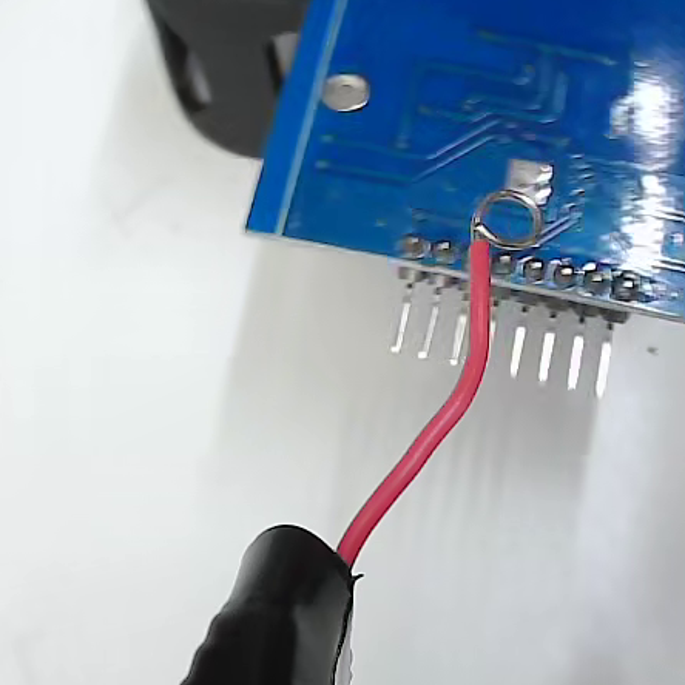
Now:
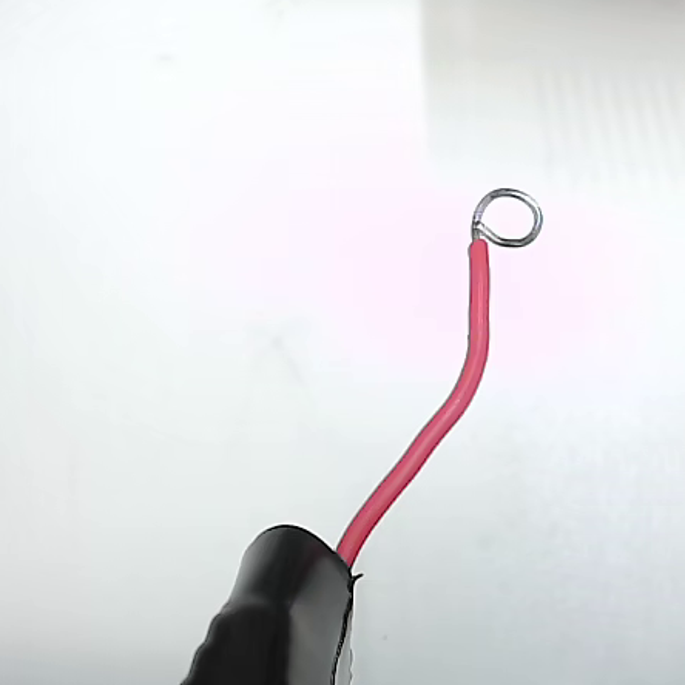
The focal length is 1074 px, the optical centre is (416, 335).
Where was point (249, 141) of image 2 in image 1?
[36, 416]
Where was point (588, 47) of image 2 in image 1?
[421, 367]
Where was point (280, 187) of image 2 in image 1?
[54, 482]
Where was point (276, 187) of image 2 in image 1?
[51, 481]
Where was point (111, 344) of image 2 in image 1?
out of view
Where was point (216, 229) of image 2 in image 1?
out of view
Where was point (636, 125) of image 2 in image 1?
[441, 488]
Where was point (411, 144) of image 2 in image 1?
[188, 463]
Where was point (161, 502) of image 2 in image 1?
out of view
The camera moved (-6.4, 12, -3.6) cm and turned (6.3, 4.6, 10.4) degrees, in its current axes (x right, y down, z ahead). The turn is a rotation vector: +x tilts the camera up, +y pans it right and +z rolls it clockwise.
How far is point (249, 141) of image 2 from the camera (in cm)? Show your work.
Same point in image 1: (36, 416)
Lens distortion: too large to triangulate
Depth by eye ≈ 27.9 cm
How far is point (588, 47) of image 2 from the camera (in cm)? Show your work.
Same point in image 1: (421, 367)
Lens distortion: too large to triangulate
Depth by eye ≈ 29.0 cm
